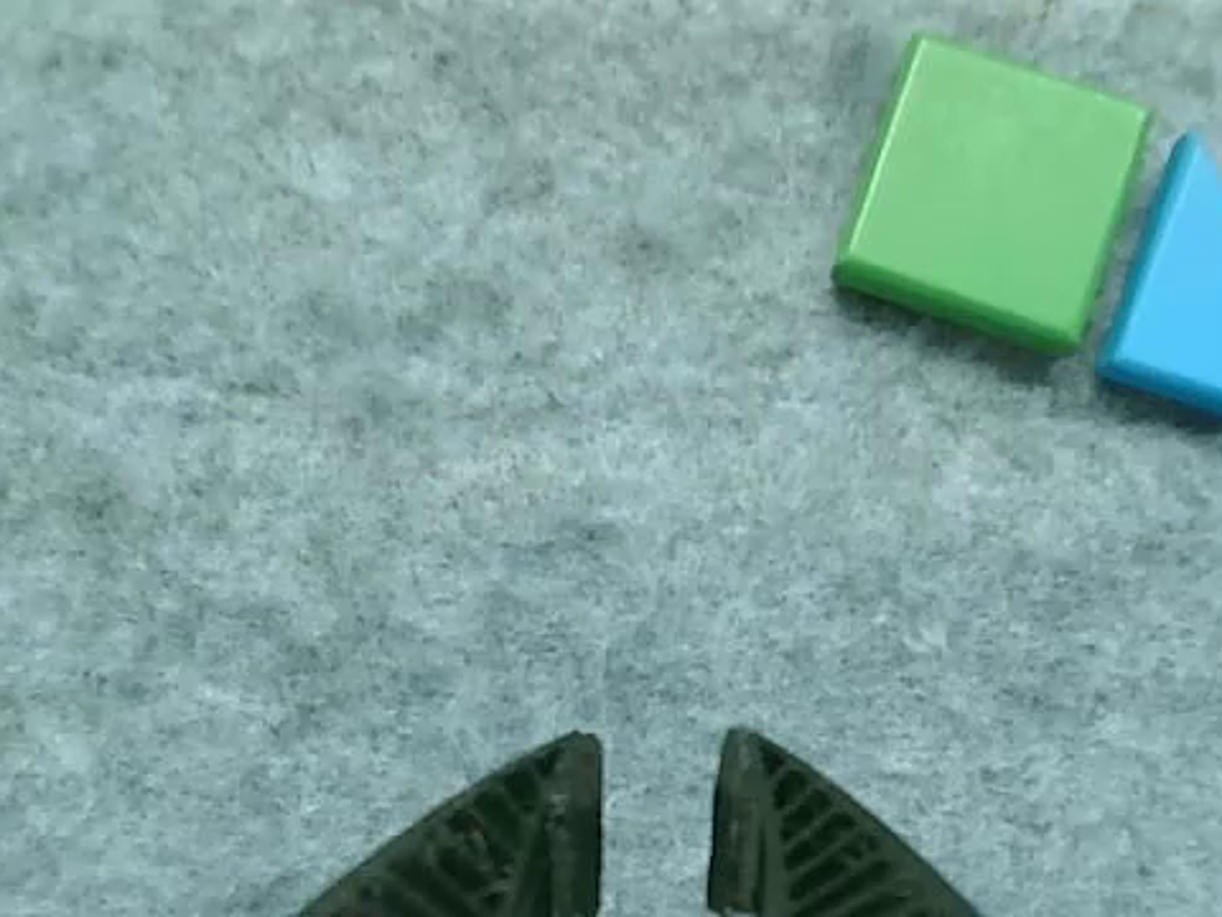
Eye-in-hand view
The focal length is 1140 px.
Which side of the image would the blue triangle move toward on its way to the green square, the left or the right?
A. left B. right
-> A
To drag the green square across to the blue triangle, does it go up or down in the image?
A. down B. up
-> A
Is the green square under 0.02 m wide?
A. Yes B. No
-> B
